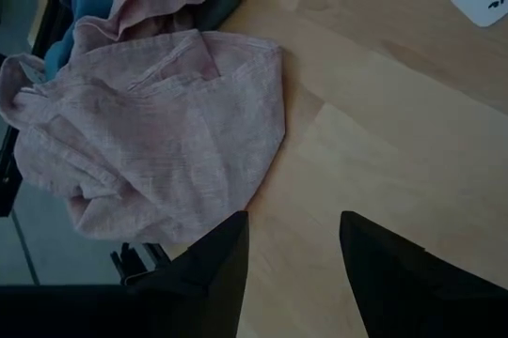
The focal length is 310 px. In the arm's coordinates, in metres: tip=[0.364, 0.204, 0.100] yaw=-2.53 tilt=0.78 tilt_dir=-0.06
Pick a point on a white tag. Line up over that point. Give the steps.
White tag: at (483, 17)
Going straight down, the gripper lands at: (381, 212)
Gap right in the image ≈ 0.057 m
Gap up in the image ≈ 0.108 m
Image right, in the arm's axes = (cos(yaw), sin(yaw)) = (cos(-2.53), sin(-2.53)) = (-0.819, -0.574)
Image up, in the arm's axes = (-sin(yaw), cos(yaw)) = (0.574, -0.819)
Move = gap right · image right + gap up · image up = 0.057 · (-0.819, -0.574) + 0.108 · (0.574, -0.819) = (0.015, -0.121) m
New position = tip + move = (0.364, 0.204) + (0.015, -0.121) = (0.379, 0.083) m
Length of the move = √(0.015² + (-0.121)²) = 0.122 m
Lined up already (within 0.02 m)? 0.122 ≥ 0.02, so no
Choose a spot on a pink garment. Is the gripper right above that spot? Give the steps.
Pink garment: at (152, 130)
Going straight down, the gripper lands at: (381, 212)
Gap right in the image ≈ -0.146 m
Gap up in the image ≈ 0.060 m
Image right, in the arm's axes = (cos(yaw), sin(yaw)) = (cos(-2.53), sin(-2.53)) = (-0.819, -0.574)
Image up, in the arm's axes = (-sin(yaw), cos(yaw)) = (0.574, -0.819)
Move = gap right · image right + gap up · image up = -0.146 · (-0.819, -0.574) + 0.060 · (0.574, -0.819) = (0.154, 0.035) m
New position = tip + move = (0.364, 0.204) + (0.154, 0.035) = (0.518, 0.239) m
Length of the move = √(0.154² + 0.035²) = 0.158 m
Lined up (within 0.02 m)? 0.158 ≥ 0.02, so no
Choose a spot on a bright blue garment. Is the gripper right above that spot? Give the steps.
Bright blue garment: at (56, 52)
Going straight down, the gripper lands at: (381, 212)
Gap right in the image ≈ -0.259 m
Gap up in the image ≈ 0.143 m
Image right, in the arm's axes = (cos(yaw), sin(yaw)) = (cos(-2.53), sin(-2.53)) = (-0.819, -0.574)
Image up, in the arm's axes = (-sin(yaw), cos(yaw)) = (0.574, -0.819)
Move = gap right · image right + gap up · image up = -0.259 · (-0.819, -0.574) + 0.143 · (0.574, -0.819) = (0.294, 0.032) m
New position = tip + move = (0.364, 0.204) + (0.294, 0.032) = (0.658, 0.236) m
Length of the move = √(0.294² + 0.032²) = 0.296 m
Lined up (within 0.02 m)? 0.296 ≥ 0.02, so no
